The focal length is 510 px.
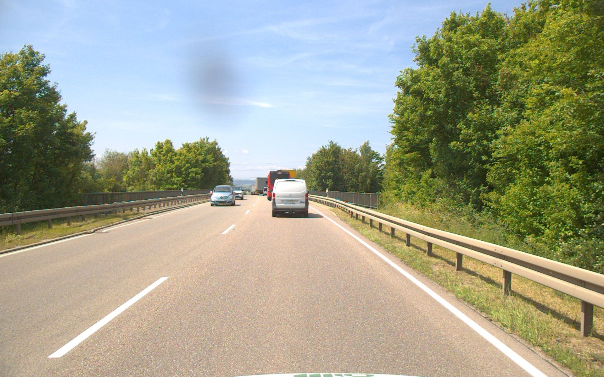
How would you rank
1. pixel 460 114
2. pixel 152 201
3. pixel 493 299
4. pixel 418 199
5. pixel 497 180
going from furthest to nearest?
pixel 152 201
pixel 418 199
pixel 460 114
pixel 497 180
pixel 493 299

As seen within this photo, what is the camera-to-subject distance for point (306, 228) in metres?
19.0

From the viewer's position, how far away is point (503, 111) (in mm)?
15511

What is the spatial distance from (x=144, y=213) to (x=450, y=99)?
17180mm

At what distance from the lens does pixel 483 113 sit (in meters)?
15.7

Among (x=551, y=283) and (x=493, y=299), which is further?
(x=493, y=299)

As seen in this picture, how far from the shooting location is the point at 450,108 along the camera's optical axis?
1635 centimetres

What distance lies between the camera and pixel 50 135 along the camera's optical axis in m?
23.7

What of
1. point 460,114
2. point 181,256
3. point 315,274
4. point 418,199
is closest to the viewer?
point 315,274

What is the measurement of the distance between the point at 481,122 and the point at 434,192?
962 centimetres

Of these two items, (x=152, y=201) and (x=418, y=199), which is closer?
(x=418, y=199)

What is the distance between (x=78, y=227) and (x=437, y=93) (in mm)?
12974

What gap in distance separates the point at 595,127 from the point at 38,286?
10.3 meters

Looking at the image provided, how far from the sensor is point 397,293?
7.49 meters

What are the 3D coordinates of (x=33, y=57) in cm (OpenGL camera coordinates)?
(-1157, 518, -2150)

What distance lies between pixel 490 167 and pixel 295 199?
11.9 metres

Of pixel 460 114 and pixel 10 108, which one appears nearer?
pixel 460 114

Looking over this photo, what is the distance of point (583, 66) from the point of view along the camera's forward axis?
342 inches

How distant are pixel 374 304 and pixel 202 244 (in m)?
7.60

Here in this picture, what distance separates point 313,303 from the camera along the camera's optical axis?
6.72m

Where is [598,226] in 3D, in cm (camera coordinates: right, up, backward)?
(543, -73, -945)

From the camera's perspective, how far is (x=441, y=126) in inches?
780

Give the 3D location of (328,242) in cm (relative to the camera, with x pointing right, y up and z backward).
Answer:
(61, -151, -1413)
